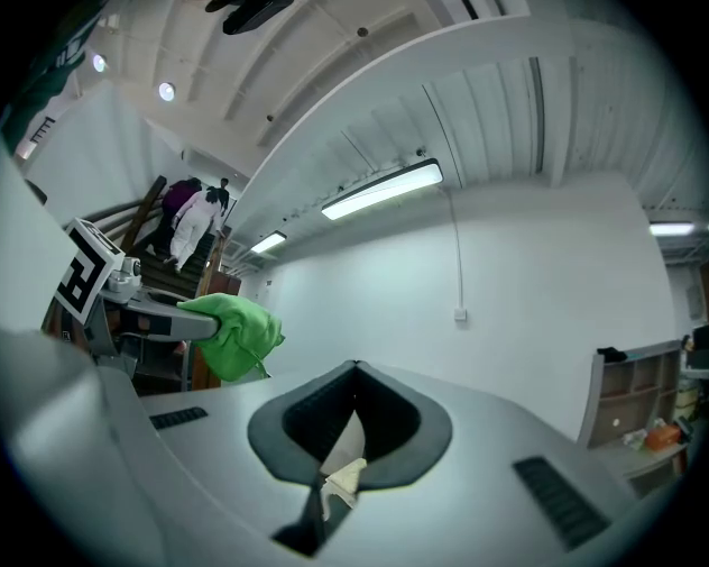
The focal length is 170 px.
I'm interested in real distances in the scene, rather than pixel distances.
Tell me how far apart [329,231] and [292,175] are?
1043 millimetres

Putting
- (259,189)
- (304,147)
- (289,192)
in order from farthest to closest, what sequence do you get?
(289,192) > (259,189) > (304,147)

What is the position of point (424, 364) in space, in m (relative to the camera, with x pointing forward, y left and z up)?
(1.163, -0.531, -0.616)

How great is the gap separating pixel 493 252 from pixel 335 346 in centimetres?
169.7

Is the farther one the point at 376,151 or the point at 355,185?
the point at 355,185

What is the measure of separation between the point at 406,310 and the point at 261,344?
133.9cm

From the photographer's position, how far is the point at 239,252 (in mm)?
3311

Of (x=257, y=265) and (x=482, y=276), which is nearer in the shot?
(x=482, y=276)

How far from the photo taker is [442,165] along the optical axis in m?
1.222

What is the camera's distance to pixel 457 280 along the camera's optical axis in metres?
1.207

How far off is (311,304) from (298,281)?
22.69 inches

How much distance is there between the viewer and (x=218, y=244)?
7.137 ft

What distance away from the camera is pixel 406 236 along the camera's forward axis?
1.628 m

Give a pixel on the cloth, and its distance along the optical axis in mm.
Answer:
(236,331), 161 mm

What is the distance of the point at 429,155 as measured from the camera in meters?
1.164

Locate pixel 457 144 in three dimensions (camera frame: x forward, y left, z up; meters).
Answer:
(0.997, -0.817, 1.114)

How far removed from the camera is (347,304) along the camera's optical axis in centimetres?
182.7

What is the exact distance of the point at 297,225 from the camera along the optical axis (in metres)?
2.470
